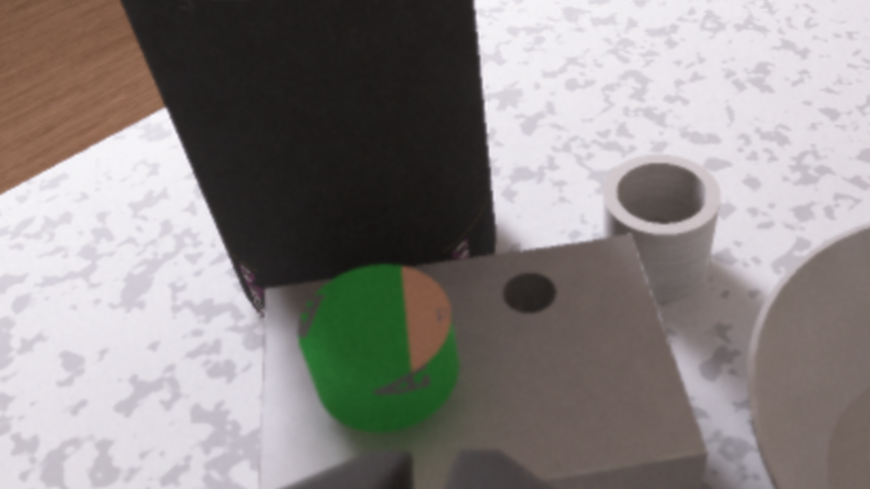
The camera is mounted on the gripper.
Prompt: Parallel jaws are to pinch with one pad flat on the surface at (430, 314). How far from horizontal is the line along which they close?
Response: Roughly 90 deg.

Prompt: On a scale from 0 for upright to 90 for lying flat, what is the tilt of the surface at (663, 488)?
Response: Roughly 0 deg.

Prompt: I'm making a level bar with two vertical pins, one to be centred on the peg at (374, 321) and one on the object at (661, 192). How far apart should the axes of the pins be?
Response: Roughly 4in.

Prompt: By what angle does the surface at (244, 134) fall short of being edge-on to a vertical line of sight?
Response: Roughly 0 deg.

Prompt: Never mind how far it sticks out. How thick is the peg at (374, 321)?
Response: Roughly 1in.

